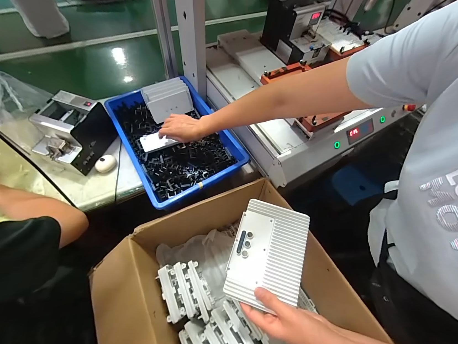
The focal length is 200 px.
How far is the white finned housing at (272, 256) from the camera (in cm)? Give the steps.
Edges: (281, 207), (256, 308)
Actual size ≈ 20.0 cm
Size in pixels = √((281 - 256)² + (308 - 207)²) = 104 px
Depth = focal length × actual size / size in pixels = 200 × 20.0 / 104 = 38.5 cm
